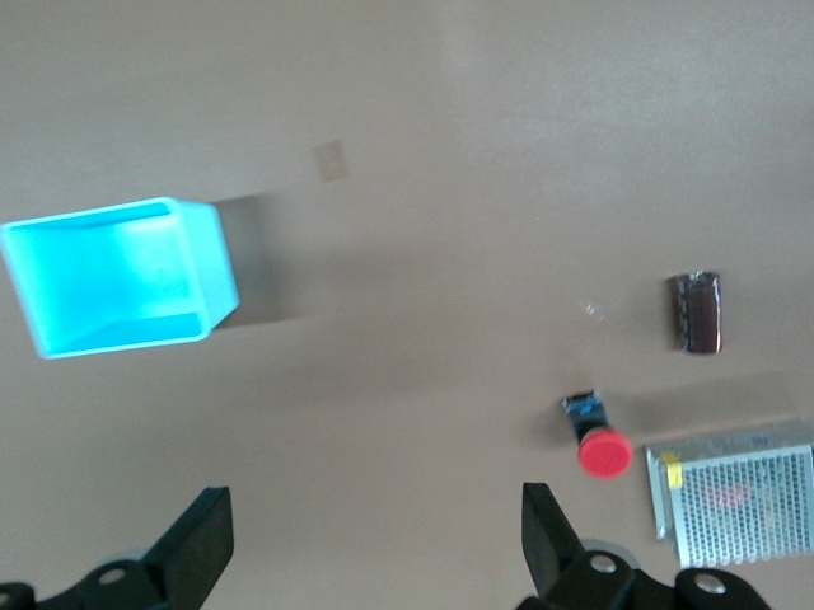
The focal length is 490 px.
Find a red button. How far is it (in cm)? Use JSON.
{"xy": [606, 450], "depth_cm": 35.6}
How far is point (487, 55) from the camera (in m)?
0.369
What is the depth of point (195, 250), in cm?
37.5
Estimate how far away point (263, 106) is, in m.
0.396
